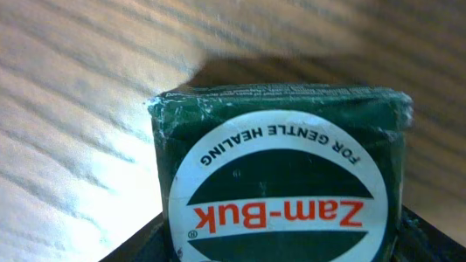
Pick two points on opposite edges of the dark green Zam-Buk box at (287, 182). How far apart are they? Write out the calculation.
True size ~ 5.8 cm
Endpoints: (160, 182), (401, 182)
Apparent size = 401 - 160 = 241 px
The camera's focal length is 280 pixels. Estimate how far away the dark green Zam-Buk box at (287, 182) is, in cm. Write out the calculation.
Depth = focal length * true size / apparent size = 280 * 5.8 / 241 = 6.7 cm
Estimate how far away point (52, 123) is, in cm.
9.4
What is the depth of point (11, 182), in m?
0.097
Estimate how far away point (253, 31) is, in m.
0.089
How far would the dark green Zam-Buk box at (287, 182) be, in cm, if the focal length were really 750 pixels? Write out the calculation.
Depth = focal length * true size / apparent size = 750 * 5.8 / 241 = 18.0 cm
